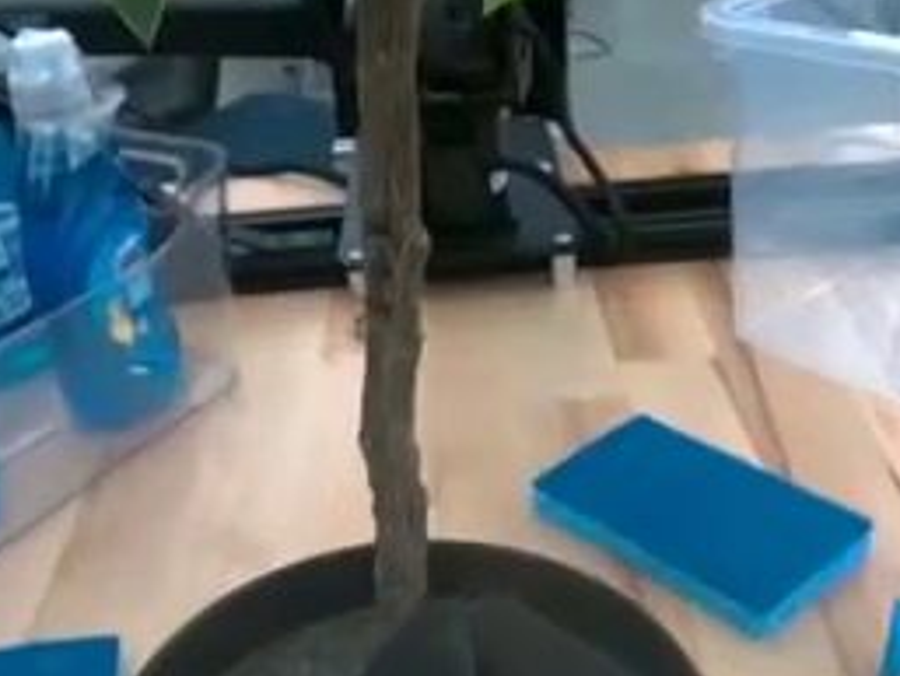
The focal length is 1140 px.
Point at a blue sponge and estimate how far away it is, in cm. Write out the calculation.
Pixel: (747, 544)
Endpoints: (568, 455), (831, 587)
Size in pixels = sqrt((831 - 568)**2 + (587 - 455)**2) = 294 px
Actual size ~ 10.9 cm
Distance = focal length * actual size / size in pixels = 1140 * 10.9 / 294 = 42.3 cm
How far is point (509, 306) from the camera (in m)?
0.577
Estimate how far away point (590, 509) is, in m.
0.416
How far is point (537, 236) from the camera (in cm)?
59.2
